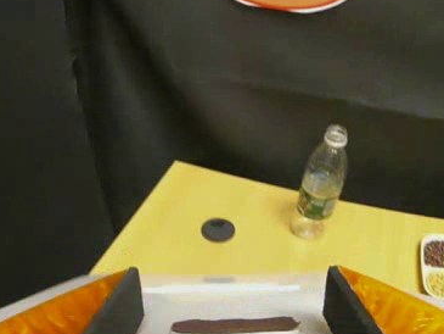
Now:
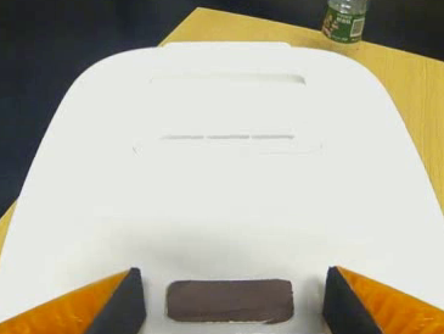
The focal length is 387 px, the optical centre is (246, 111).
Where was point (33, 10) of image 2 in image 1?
[13, 151]
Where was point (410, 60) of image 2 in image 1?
[379, 218]
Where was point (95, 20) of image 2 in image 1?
[74, 157]
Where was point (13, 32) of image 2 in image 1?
out of view
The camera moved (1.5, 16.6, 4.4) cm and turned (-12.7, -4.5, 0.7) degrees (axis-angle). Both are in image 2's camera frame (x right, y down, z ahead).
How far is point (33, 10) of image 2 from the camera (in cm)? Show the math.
Match in image 1: (13, 151)
Lens distortion: too large to triangulate
Estimated depth ≈ 65.1 cm
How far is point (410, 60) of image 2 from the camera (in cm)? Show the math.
Match in image 1: (379, 218)
Lens distortion: too large to triangulate
Estimated depth ≈ 62.0 cm
